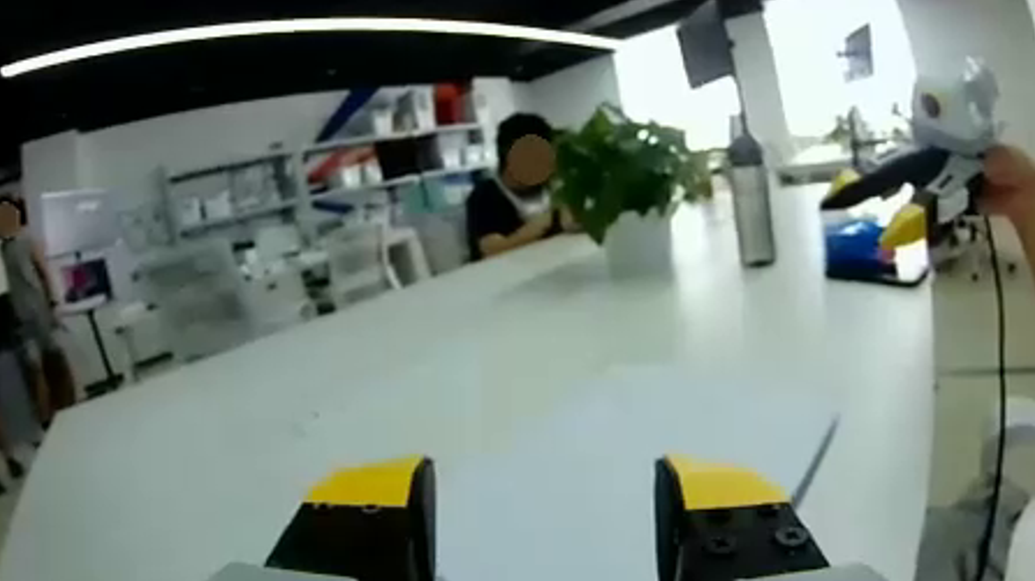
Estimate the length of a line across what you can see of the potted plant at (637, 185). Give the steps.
Physical size ≈ 25.4 cm
Opposite edges: (582, 228), (686, 148)
Apparent size = sqrt((686 - 582)^2 + (228 - 148)^2) = 131 px
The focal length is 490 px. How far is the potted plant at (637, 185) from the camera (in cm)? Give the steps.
Distance from the camera = focal length * physical size / apparent size = 490 * 25.4 / 131 = 95.0 cm
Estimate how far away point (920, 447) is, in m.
0.262
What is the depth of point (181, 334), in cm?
143.1
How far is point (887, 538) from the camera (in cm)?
20.0
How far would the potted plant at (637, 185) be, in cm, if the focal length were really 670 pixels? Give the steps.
Distance from the camera = focal length * physical size / apparent size = 670 * 25.4 / 131 = 129.9 cm
